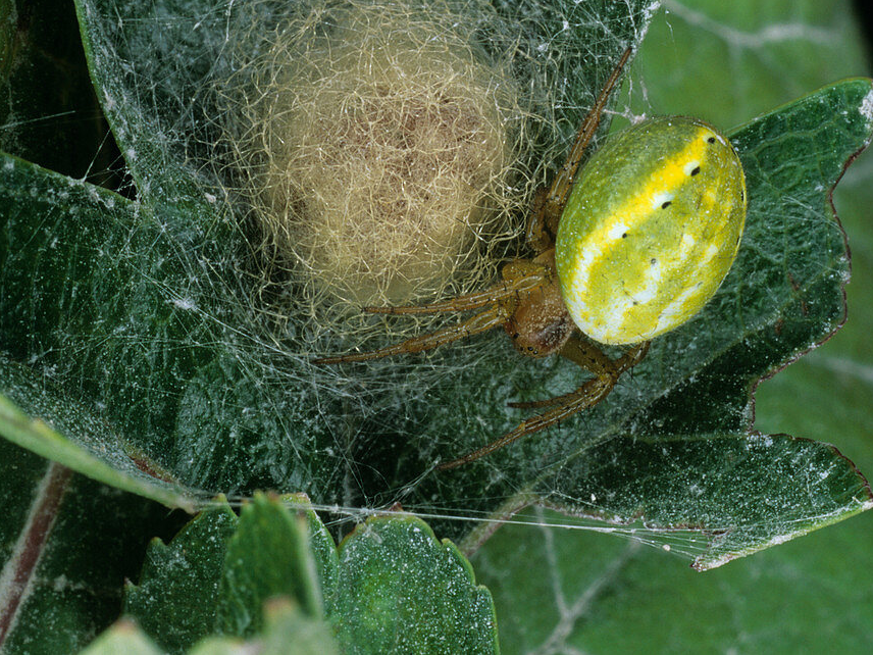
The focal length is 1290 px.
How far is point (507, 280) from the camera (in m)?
0.04
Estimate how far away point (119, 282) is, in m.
0.03
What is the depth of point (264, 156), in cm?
3.4
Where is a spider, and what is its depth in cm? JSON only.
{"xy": [606, 256], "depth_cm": 3.1}
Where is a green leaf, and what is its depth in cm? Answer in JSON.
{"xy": [730, 359], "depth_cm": 3.1}
